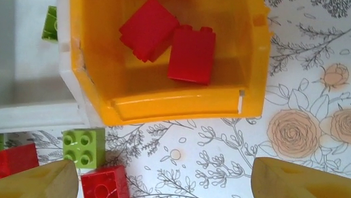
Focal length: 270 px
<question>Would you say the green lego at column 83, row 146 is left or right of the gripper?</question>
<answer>Left</answer>
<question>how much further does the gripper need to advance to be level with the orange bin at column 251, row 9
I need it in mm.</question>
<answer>Roughly 82 millimetres</answer>
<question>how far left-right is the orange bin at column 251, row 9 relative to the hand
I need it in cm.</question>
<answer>Right by 5.1 centimetres</answer>
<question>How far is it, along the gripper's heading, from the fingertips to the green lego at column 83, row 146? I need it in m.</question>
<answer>Roughly 0.105 metres</answer>
